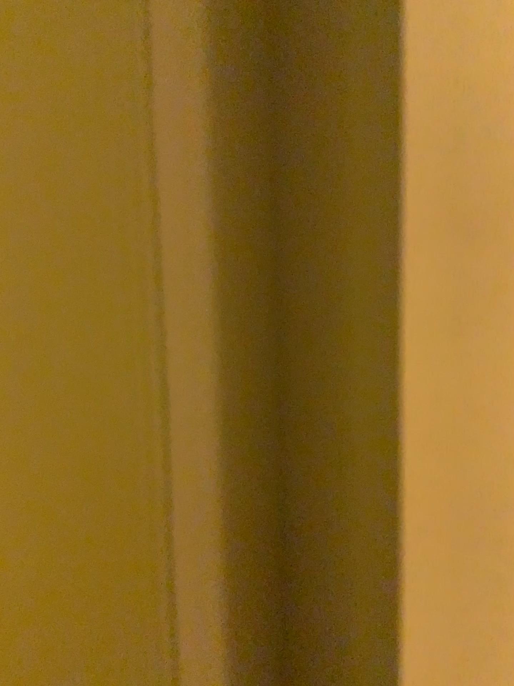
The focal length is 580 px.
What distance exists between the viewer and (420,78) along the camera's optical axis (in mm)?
501

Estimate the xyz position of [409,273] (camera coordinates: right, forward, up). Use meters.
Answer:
(0.13, 0.47, 0.05)

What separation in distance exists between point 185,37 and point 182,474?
36 cm

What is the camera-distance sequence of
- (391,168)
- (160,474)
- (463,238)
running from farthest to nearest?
(463,238) > (160,474) > (391,168)

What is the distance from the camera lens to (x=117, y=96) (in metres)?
0.48

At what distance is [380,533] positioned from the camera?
0.51 meters

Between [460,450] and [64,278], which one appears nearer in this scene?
[64,278]

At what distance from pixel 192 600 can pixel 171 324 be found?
0.26m

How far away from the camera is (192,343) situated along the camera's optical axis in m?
0.50

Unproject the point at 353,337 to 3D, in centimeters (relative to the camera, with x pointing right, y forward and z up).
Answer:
(8, 50, 0)

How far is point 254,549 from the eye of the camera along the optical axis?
546mm

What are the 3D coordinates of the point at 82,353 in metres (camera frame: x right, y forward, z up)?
(-0.16, 0.55, -0.02)

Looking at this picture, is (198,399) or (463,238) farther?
(463,238)

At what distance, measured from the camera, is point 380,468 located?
501 mm

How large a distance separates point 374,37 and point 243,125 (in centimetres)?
13

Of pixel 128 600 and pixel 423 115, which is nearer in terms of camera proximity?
pixel 423 115

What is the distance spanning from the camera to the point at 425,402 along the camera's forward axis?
1.62ft

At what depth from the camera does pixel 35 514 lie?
653 mm

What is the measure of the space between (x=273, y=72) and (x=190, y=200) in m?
0.14

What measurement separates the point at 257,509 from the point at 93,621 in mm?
228

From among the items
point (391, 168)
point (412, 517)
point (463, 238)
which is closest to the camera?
point (391, 168)

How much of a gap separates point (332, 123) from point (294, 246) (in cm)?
11

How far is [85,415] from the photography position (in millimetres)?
568
